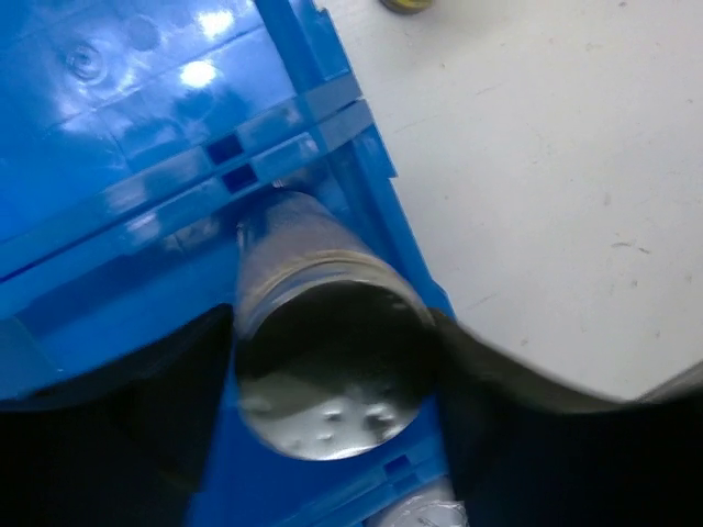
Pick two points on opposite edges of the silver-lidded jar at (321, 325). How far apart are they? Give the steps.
Physical size ≈ 5.3 cm
Endpoints: (235, 325), (431, 325)
Size in the image = 431 - 235 = 196 px
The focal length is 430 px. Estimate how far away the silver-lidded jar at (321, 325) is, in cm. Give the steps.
Depth = focal length × physical size / size in the image = 430 × 5.3 / 196 = 11.6 cm
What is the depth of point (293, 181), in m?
0.256
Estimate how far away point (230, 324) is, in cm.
14.6
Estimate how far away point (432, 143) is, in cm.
27.1
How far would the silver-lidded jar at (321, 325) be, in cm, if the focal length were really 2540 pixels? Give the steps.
Depth = focal length × physical size / size in the image = 2540 × 5.3 / 196 = 68.7 cm
